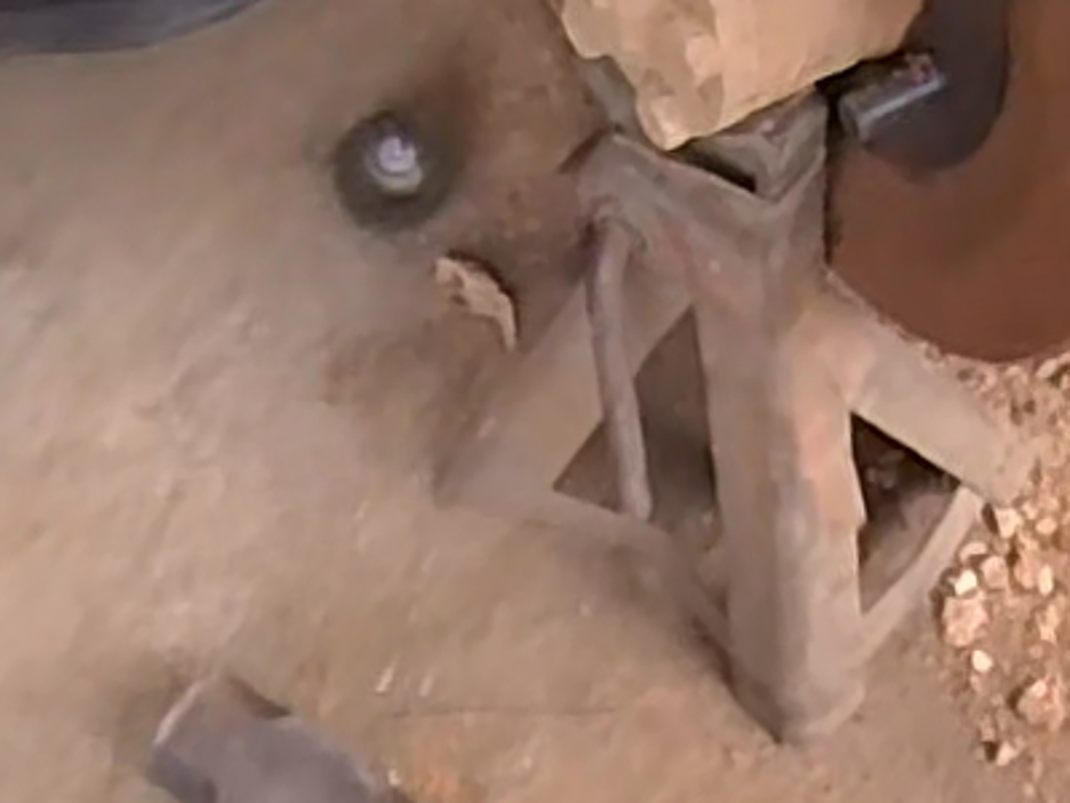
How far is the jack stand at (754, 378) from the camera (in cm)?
59.8
